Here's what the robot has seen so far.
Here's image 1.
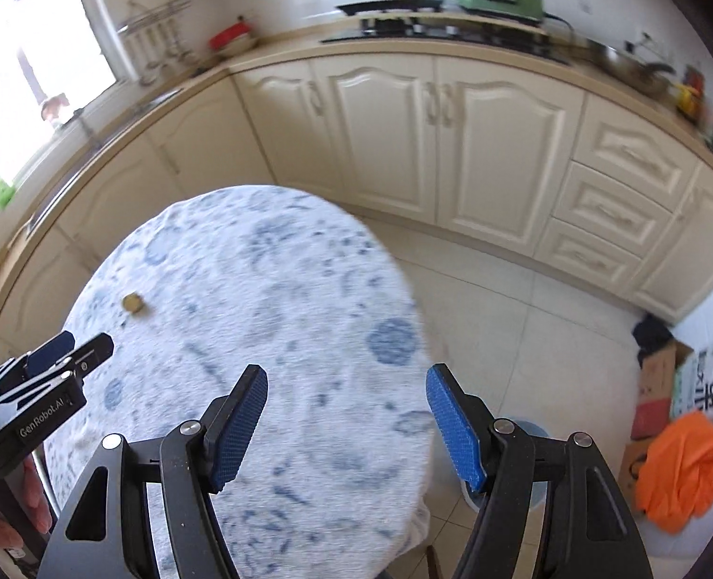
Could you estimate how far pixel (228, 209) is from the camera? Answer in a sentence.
In this image, the depth of pixel (228, 209) is roughly 33.4 centimeters.
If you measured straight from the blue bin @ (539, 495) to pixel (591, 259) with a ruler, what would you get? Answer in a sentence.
Going straight from the blue bin @ (539, 495) to pixel (591, 259) covers 74.1 centimeters.
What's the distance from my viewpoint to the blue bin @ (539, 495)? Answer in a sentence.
The camera depth at the blue bin @ (539, 495) is 41.4 centimeters.
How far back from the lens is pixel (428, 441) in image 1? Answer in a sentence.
The camera depth at pixel (428, 441) in image 1 is 16.6 centimeters.
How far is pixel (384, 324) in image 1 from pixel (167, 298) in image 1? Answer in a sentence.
A string stretched from pixel (384, 324) in image 1 to pixel (167, 298) in image 1 would measure 23.6 centimeters.
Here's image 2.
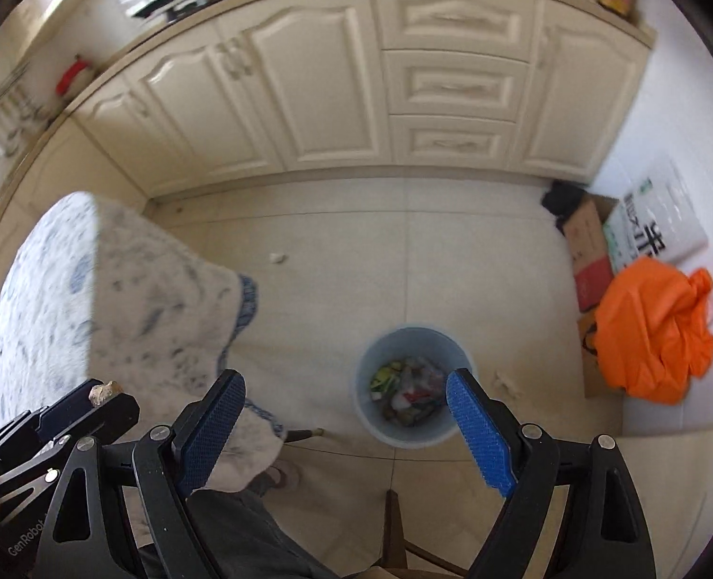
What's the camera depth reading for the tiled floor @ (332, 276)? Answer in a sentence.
Looking through the camera, the tiled floor @ (332, 276) is about 87.2 centimeters away.
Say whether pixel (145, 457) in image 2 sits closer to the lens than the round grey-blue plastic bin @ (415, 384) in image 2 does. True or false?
true
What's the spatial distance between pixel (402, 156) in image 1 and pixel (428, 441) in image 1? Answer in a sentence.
The vector from pixel (402, 156) in image 1 to pixel (428, 441) in image 1 has a length of 87.1 centimeters.
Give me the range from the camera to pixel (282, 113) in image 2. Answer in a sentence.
Relative to the camera, pixel (282, 113) in image 2 sits at a depth of 73.4 centimeters.
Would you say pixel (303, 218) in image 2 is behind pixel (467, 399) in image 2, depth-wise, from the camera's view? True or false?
true
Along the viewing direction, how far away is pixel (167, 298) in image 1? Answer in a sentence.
The camera's distance to pixel (167, 298) in image 1 comes out to 27.2 centimeters.
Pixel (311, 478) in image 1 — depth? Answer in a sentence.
As far as I can tell, pixel (311, 478) in image 1 is 16.2 centimeters from the camera.
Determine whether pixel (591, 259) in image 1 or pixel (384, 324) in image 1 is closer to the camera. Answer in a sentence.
Of pixel (591, 259) in image 1 and pixel (384, 324) in image 1, the shallower in depth is pixel (384, 324) in image 1.
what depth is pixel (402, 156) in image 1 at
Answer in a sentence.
Pixel (402, 156) in image 1 has a depth from the camera of 85.7 centimeters.
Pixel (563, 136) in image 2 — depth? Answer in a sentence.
Relative to the camera, pixel (563, 136) in image 2 sits at a depth of 64.2 centimeters.
